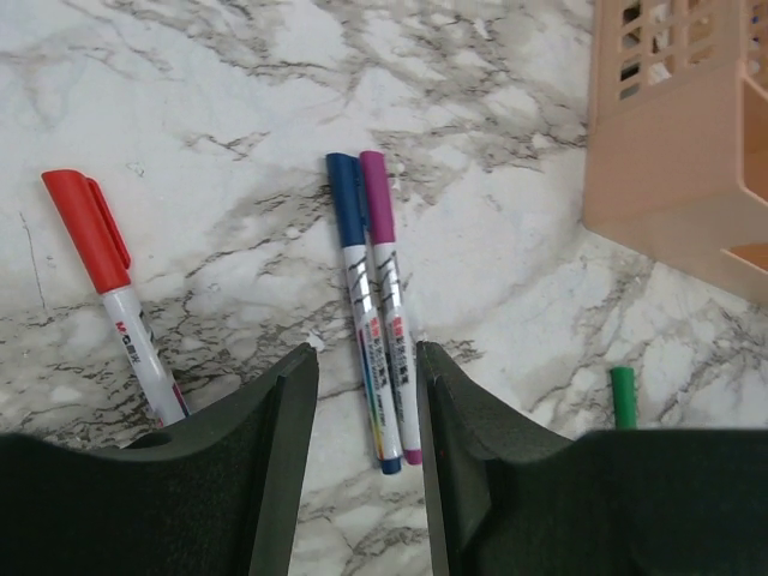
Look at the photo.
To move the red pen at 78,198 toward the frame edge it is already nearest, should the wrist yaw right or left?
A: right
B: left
A
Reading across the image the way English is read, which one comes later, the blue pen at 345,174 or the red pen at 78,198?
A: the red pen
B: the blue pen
B
